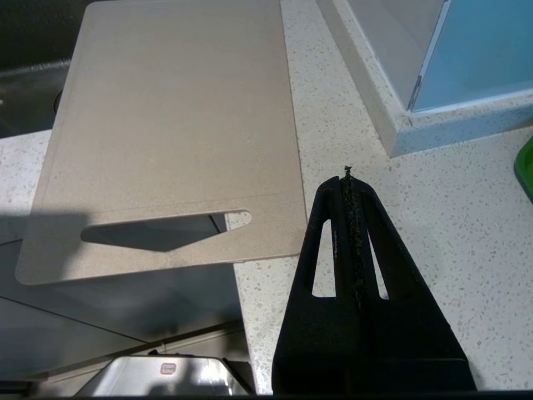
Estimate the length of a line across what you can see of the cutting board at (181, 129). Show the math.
Real size: about 25.9 cm
Edges: (49, 145), (293, 117)
Apparent size = sqrt((293 - 49)^2 + (145 - 117)^2) = 246 px
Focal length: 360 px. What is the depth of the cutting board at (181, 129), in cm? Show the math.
Depth = focal length * real size / apparent size = 360 * 25.9 / 246 = 37.9 cm
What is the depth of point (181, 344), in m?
1.139
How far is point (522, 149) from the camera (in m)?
0.355
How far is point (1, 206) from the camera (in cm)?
34.6
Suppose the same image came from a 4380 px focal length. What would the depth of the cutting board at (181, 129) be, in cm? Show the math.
Depth = focal length * real size / apparent size = 4380 * 25.9 / 246 = 461.1 cm
